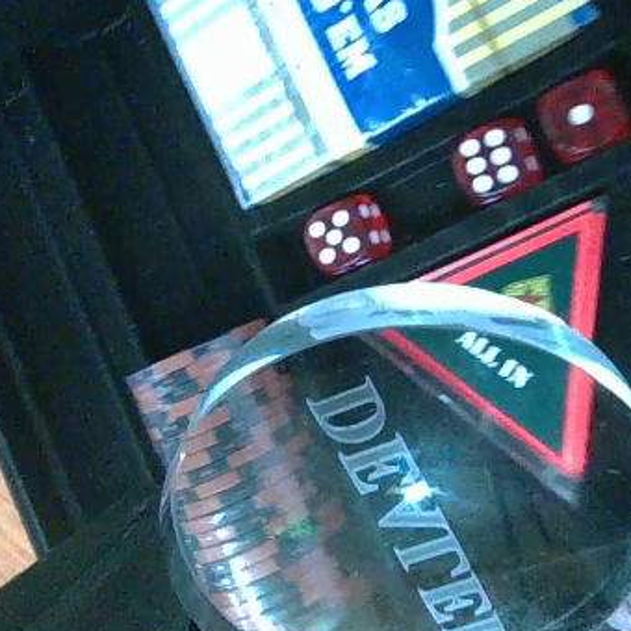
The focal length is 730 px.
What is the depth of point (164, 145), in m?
0.205
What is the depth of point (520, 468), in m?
0.081
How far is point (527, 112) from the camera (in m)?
0.164
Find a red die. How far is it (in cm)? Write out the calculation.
Location: (346, 236)
Edges: (308, 251), (385, 218)
Apparent span = sqrt((385 - 308)^2 + (251 - 218)^2) = 84 px
Physical span ≈ 2.0 cm
Distance = focal length * physical span / apparent span = 730 * 2.0 / 84 = 17.4 cm
